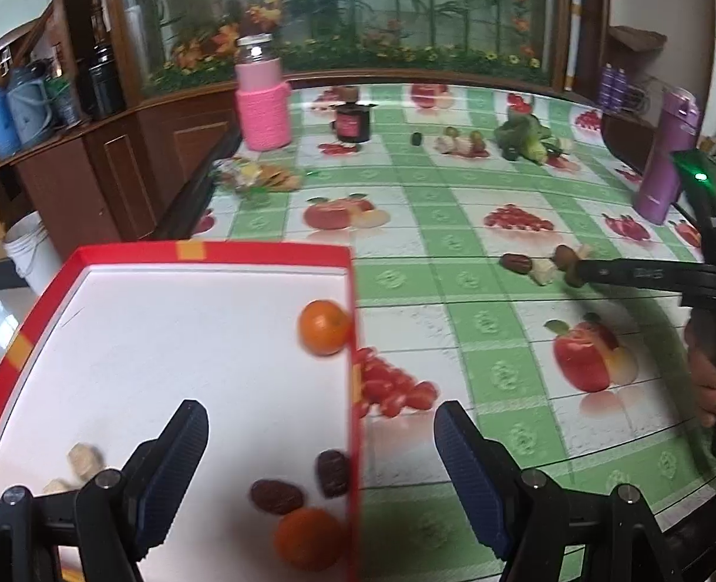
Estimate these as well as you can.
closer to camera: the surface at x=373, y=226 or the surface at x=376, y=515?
surface at x=376, y=515
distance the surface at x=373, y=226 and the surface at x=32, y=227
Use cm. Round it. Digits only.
182
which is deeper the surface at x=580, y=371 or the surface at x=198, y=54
surface at x=198, y=54
